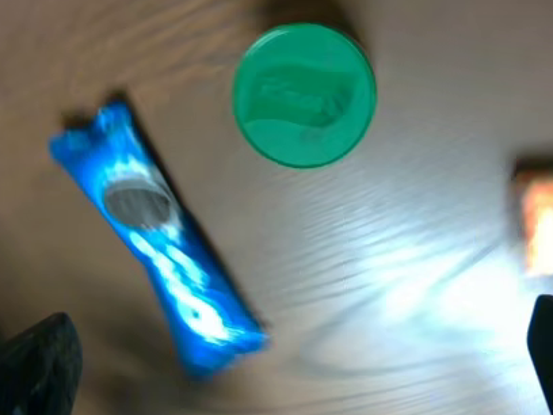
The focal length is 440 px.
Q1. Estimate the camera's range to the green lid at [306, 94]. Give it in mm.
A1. Around 196 millimetres.

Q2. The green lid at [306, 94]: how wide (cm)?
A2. Around 6.4 centimetres.

